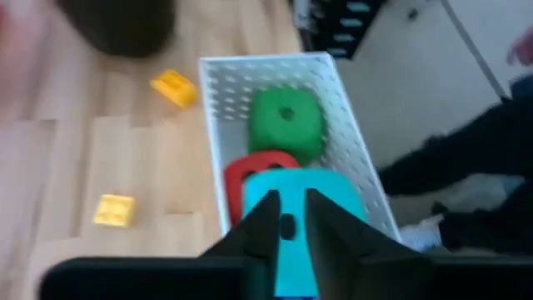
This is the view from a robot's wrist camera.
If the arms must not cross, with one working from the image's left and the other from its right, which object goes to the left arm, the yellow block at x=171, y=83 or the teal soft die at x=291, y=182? the yellow block
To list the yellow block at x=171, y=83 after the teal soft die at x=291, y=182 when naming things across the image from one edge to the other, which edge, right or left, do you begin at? right
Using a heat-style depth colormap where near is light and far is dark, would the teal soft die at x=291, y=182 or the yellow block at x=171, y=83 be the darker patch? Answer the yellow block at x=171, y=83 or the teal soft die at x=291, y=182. the yellow block
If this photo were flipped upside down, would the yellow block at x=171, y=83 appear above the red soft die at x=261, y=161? no
